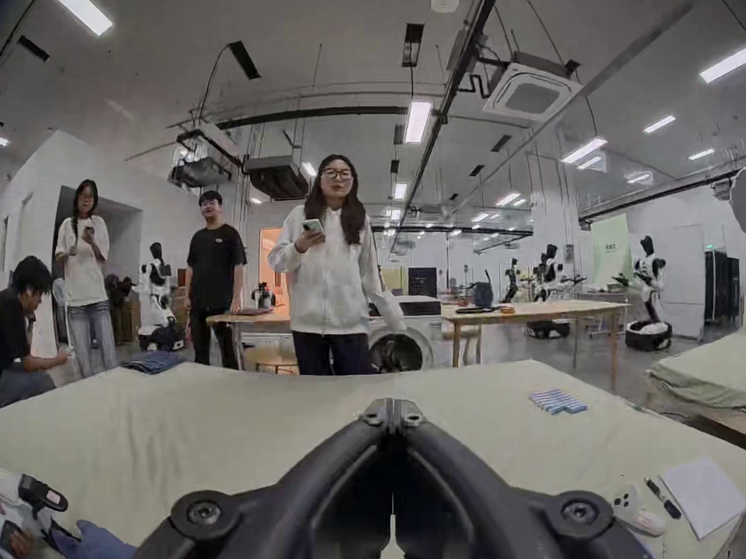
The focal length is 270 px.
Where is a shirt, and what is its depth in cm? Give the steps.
Location: (332, 280)
Endpoints: (289, 289), (376, 259)
Apparent size = sqrt((376 - 289)^2 + (289 - 259)^2) = 92 px
Actual size: about 43.7 cm
Depth = focal length * actual size / apparent size = 270 * 43.7 / 92 = 128.2 cm
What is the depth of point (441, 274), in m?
8.986
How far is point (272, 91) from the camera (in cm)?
475.9
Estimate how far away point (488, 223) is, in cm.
891.4
